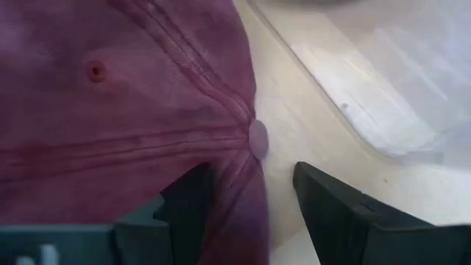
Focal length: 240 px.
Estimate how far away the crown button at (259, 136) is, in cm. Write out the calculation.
Real span ≈ 1.9 cm
Edge pixels: (259, 120), (259, 160)
Span in pixels = 160 − 120 = 40 px
Distance from the camera = focal length × real span ÷ span in pixels = 240 × 1.9 ÷ 40 = 11.4 cm
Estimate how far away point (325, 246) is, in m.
0.080
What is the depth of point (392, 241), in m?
0.051
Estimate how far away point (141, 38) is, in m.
0.117
